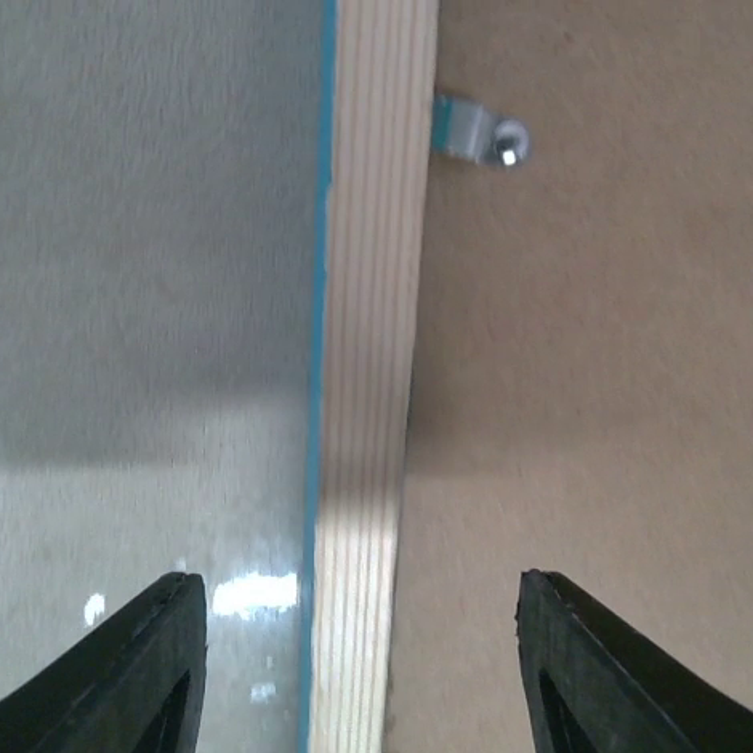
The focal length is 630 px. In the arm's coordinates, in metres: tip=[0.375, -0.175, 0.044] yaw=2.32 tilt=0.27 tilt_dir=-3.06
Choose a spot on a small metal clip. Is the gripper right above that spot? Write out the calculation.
Small metal clip: pixel (468, 132)
Where the gripper would land: (350, 563)
Offset right in the image ≈ 0.022 m
Offset up in the image ≈ 0.071 m
Image right, in the arm's axes = (cos(yaw), sin(yaw)) = (cos(2.32), sin(2.32)) = (-0.681, 0.732)
Image up, in the arm's axes = (-sin(yaw), cos(yaw)) = (-0.732, -0.681)
Move = offset right · image right + offset up · image up = 0.022 · (-0.681, 0.732) + 0.071 · (-0.732, -0.681) = (-0.067, -0.032) m
Target = tip + move = (0.375, -0.175) + (-0.067, -0.032) = (0.308, -0.207) m
Length of the move = √((-0.067)² + (-0.032)²) = 0.074 m
Lined up (within 0.02 m)? 0.074 ≥ 0.02, so no
